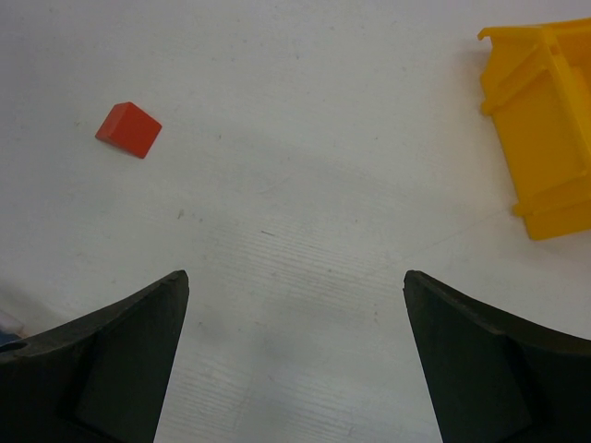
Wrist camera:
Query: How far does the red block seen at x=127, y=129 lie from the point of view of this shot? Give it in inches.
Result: about 9.6 inches
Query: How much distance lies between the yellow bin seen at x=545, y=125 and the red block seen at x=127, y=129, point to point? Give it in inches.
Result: about 11.0 inches
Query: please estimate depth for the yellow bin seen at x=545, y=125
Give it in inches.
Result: about 9.4 inches
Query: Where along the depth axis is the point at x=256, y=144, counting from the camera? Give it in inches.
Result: about 10.5 inches
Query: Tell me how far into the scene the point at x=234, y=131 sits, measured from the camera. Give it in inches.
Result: about 10.5 inches
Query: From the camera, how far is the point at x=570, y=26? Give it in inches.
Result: about 10.0 inches
